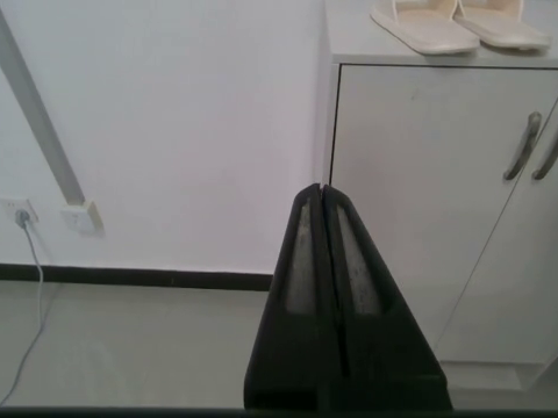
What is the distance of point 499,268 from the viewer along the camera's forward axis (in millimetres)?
539

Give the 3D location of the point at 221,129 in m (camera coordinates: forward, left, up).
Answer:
(0.700, 0.105, 0.146)

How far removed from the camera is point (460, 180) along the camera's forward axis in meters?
0.451

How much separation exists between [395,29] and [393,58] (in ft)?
0.163

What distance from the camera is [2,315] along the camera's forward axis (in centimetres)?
91.5

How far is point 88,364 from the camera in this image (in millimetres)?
833

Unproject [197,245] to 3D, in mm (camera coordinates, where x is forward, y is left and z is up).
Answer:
(883, 189, -84)

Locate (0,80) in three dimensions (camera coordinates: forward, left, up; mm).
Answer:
(659, 475, 219)

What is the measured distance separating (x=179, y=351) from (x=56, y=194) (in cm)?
42.8

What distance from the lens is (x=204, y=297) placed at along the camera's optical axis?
946mm

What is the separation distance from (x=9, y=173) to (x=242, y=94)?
1.675ft

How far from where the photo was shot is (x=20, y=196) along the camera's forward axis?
81.5 centimetres

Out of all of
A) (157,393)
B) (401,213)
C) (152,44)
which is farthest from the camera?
(157,393)

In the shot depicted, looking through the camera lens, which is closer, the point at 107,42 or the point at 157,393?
the point at 107,42

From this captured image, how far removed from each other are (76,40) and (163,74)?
141 millimetres

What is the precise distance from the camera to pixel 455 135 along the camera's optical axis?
41.5 cm

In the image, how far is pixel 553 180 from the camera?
0.449 metres

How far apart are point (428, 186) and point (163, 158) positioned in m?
0.500

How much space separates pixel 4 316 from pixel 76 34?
0.698 metres

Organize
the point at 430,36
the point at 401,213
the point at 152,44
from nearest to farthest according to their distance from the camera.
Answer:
the point at 430,36, the point at 401,213, the point at 152,44

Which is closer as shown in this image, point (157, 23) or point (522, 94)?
point (522, 94)

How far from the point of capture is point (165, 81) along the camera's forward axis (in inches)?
25.67

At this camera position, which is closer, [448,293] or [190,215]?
[448,293]
